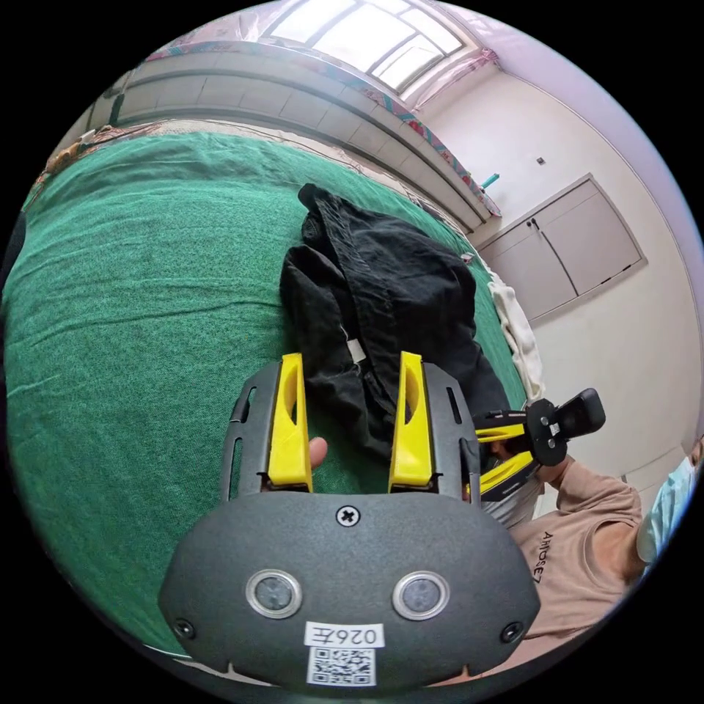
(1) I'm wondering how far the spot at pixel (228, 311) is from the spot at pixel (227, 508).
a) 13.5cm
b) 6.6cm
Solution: a
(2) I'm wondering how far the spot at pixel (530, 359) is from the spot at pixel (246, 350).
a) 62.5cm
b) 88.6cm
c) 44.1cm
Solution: b
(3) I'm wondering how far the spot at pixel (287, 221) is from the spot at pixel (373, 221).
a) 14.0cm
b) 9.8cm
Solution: a
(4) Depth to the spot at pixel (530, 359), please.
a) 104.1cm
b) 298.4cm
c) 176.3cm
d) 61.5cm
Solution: d
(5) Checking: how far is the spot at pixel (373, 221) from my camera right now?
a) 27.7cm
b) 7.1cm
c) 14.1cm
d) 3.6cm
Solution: a
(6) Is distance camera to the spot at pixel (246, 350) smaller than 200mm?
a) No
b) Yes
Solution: b
